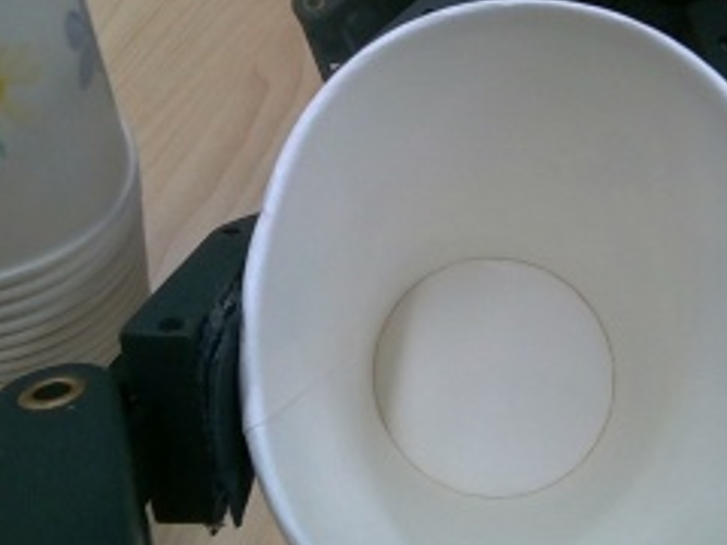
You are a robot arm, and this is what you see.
The real-world distance between pixel (586, 137) and pixel (722, 4) is approximately 2.9 in.
Looking through the camera, pixel (722, 4) is about 5.1 in away.
The z-distance from the camera to pixel (171, 455) is 2.9 in.
